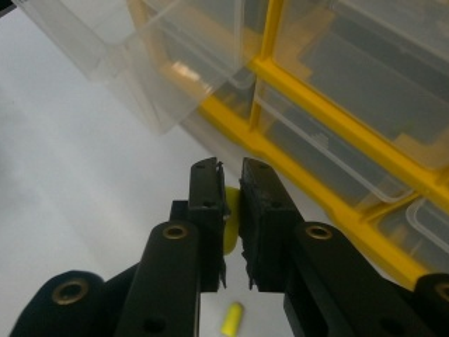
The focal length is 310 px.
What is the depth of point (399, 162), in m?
0.167
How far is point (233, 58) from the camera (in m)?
0.176
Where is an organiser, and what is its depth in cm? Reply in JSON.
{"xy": [396, 58], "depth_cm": 13.3}
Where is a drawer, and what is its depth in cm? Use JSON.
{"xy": [359, 180], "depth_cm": 19.0}
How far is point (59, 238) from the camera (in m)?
0.287
